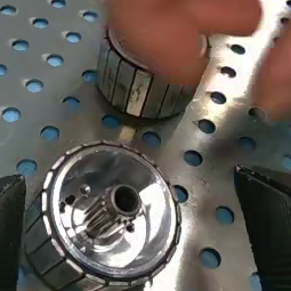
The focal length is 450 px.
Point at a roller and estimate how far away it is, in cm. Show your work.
Position in the image: (105, 222)
Edges: (40, 190), (166, 263)
Size in pixels = √((166 - 40)² + (263 - 190)²) = 146 px
Actual size ≈ 3.6 cm
Distance from the camera = focal length × actual size / size in pixels = 450 × 3.6 / 146 = 11.1 cm
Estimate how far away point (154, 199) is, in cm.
11.8
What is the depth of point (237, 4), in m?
0.118
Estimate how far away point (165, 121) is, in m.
0.175
